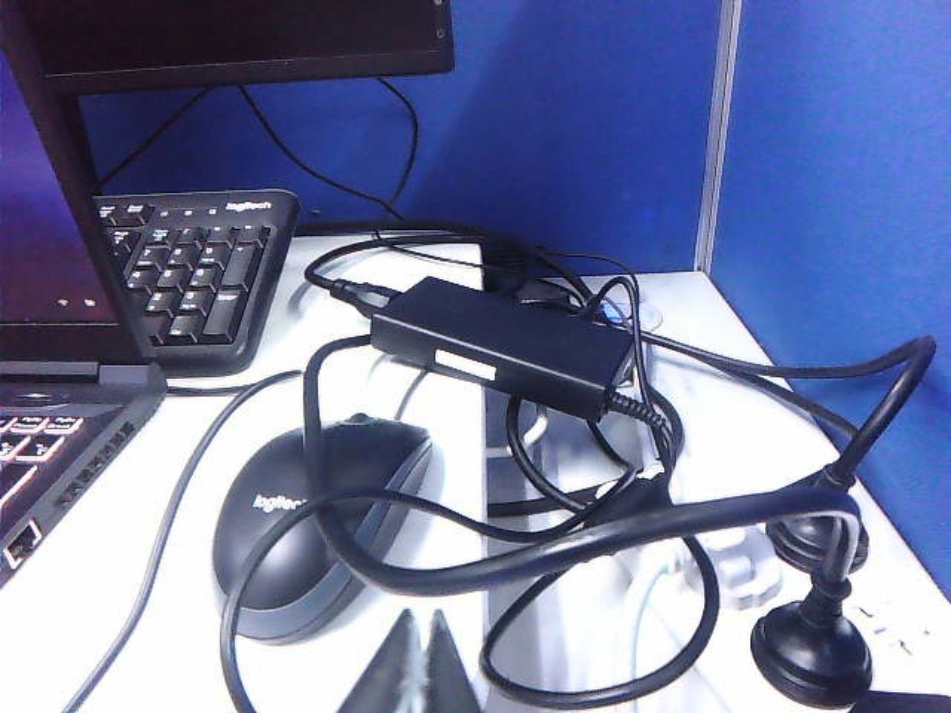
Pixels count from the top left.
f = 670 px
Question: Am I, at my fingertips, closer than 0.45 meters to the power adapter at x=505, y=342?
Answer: Yes.

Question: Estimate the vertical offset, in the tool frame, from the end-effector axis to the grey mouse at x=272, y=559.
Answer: Down: 0.081 meters.

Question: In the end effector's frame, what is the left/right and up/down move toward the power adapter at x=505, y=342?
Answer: Right: 0.015 meters / down: 0.091 meters.

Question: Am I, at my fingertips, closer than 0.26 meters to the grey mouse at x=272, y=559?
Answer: Yes.

